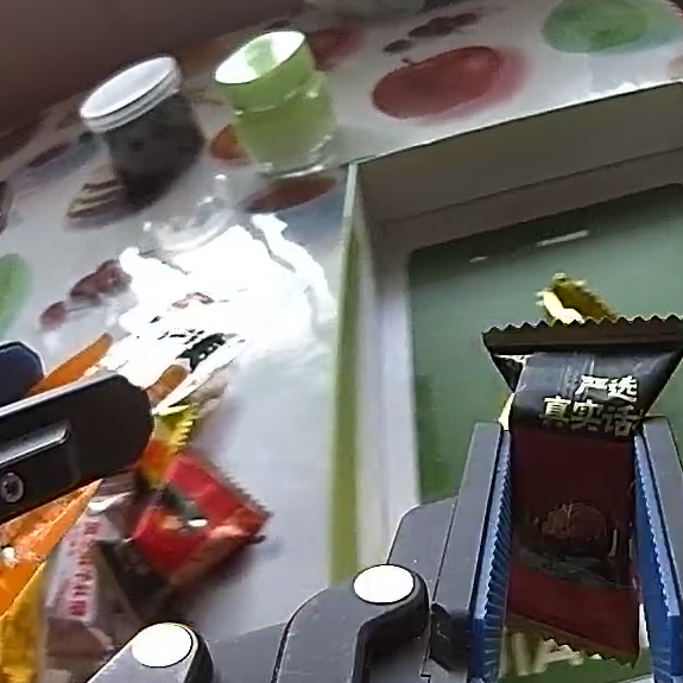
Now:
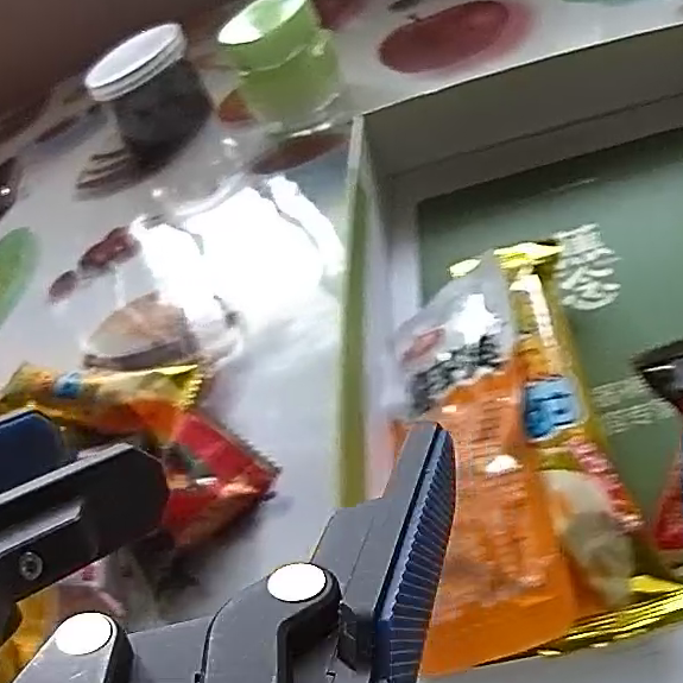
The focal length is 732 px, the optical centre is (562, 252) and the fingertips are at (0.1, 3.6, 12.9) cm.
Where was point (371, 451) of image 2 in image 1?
[361, 499]
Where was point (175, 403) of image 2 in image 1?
[167, 444]
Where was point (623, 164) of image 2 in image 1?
[613, 219]
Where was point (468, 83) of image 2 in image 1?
[464, 135]
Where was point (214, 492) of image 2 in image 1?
[205, 533]
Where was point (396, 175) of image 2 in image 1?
[388, 223]
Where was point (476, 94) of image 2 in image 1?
[471, 145]
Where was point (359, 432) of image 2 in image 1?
[351, 480]
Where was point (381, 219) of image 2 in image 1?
[373, 266]
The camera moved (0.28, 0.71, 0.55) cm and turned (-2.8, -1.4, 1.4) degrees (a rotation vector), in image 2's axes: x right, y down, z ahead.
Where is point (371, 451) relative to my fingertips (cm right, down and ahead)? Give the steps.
Match in image 1: (361, 499)
Lens distortion: too large to triangulate
Depth ≈ 19.8 cm
Right of the camera ≈ -5.5 cm
Down from the camera ≈ 5.7 cm
From the fingertips = (right, down, depth) - fingertips = (-5.5, 5.7, 19.8) - (0.1, 3.6, 12.9) = (-5.6, 2.1, 6.9) cm
Is that point where the fingertips would close? no
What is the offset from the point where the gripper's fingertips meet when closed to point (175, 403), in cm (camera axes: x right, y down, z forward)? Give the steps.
Match in image 1: (167, 444)
Lens distortion: too large to triangulate
Depth ≈ 23.3 cm
Right of the camera ≈ -14.0 cm
Down from the camera ≈ 5.4 cm
From the fingertips = (right, down, depth) - fingertips = (-14.0, 5.4, 23.3) - (0.1, 3.6, 12.9) = (-14.1, 1.8, 10.4) cm
Is that point where the fingertips would close? no
